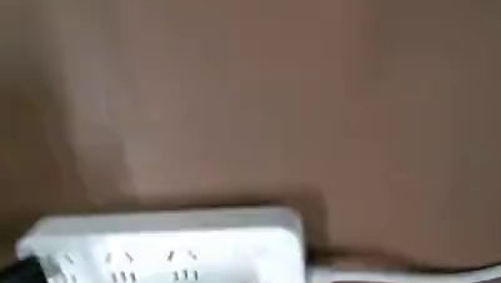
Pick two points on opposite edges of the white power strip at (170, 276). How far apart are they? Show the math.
Real size ~ 16.4 cm
Endpoints: (51, 276), (305, 276)
Apparent size = 305 - 51 = 254 px
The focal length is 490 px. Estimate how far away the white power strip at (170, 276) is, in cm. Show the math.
Depth = focal length * real size / apparent size = 490 * 16.4 / 254 = 31.6 cm
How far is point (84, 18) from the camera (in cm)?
28.0
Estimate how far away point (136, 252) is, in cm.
29.9
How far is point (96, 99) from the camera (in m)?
0.297
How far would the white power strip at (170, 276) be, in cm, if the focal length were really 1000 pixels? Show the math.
Depth = focal length * real size / apparent size = 1000 * 16.4 / 254 = 64.6 cm
